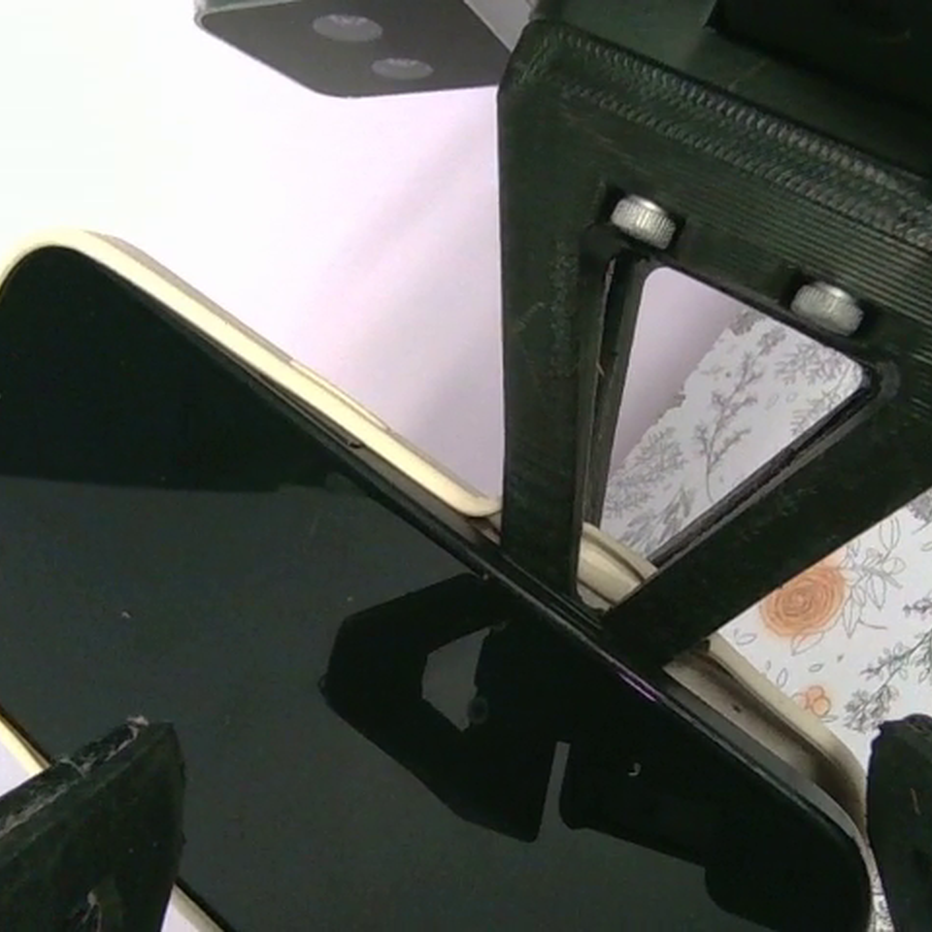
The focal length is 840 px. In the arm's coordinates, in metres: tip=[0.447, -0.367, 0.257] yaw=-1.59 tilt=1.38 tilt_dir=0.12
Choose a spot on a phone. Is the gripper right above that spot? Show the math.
Phone: at (185, 554)
Where the gripper would land: (634, 855)
Error right in the image: about -0.040 m
Error up in the image: about 0.033 m
Image right, in the arm's axes = (cos(yaw), sin(yaw)) = (cos(-1.59), sin(-1.59)) = (-0.019, -1.000)
Image up, in the arm's axes = (-sin(yaw), cos(yaw)) = (1.000, -0.019)
Move = error right * image right + error up * image up = -0.040 * (-0.019, -1.000) + 0.033 * (1.000, -0.019) = (0.034, 0.039) m
Target = tip + move = (0.447, -0.367) + (0.034, 0.039) = (0.481, -0.328) m
Length of the move = sqrt(0.034^2 + 0.039^2) = 0.052 m
Lined up (within 0.02 m)? 0.052 >= 0.02, so no
